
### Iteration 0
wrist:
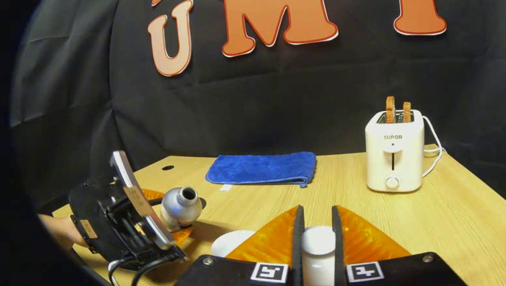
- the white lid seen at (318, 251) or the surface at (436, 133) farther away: the surface at (436, 133)

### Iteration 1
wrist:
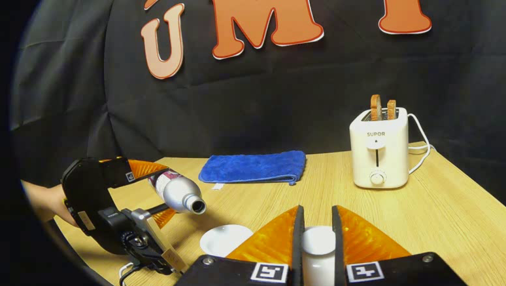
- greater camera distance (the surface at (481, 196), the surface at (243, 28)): the surface at (243, 28)
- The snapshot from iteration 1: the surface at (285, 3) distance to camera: 18.0 in
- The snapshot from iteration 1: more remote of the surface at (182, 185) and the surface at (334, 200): the surface at (334, 200)
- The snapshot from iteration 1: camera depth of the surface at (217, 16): 22.3 in
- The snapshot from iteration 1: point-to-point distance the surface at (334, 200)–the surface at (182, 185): 11.6 in
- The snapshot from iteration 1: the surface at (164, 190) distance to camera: 10.8 in
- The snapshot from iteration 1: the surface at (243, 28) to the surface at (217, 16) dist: 4.8 in
